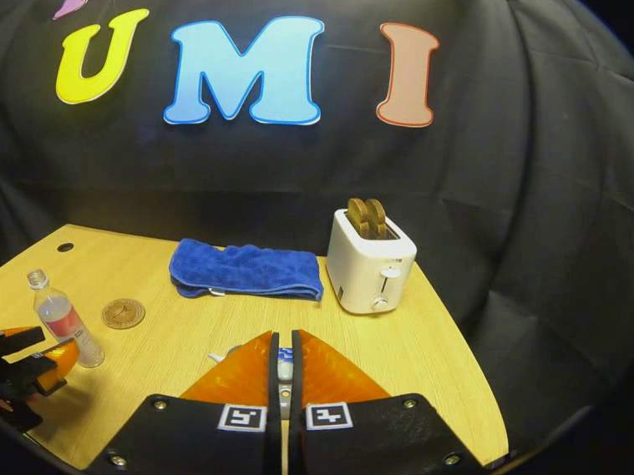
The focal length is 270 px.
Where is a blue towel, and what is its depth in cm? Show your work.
Location: (245, 269)
Endpoints: (169, 267), (318, 271)
Span in the image = sqrt((318 - 169)^2 + (271 - 267)^2) = 149 px
True span ≈ 32.9 cm
Distance from the camera = focal length * true span / span in the image = 270 * 32.9 / 149 = 59.6 cm
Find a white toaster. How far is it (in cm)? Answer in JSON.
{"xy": [368, 263], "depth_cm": 42.9}
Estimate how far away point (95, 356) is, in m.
0.285
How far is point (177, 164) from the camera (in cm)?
60.7
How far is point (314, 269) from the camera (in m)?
0.599
